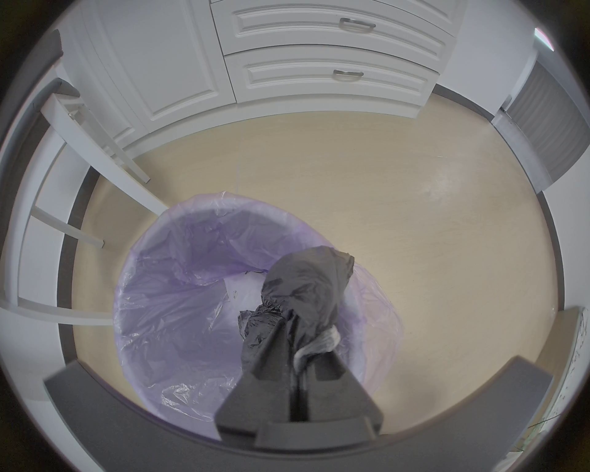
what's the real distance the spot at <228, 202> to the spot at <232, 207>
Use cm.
approx. 0.6 cm
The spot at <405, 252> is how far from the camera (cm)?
approx. 34.7 cm
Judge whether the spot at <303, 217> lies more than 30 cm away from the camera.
yes
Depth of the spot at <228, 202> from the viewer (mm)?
approx. 119 mm
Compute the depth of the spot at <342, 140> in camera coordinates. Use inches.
approx. 18.8 in
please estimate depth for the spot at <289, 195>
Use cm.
approx. 40.9 cm
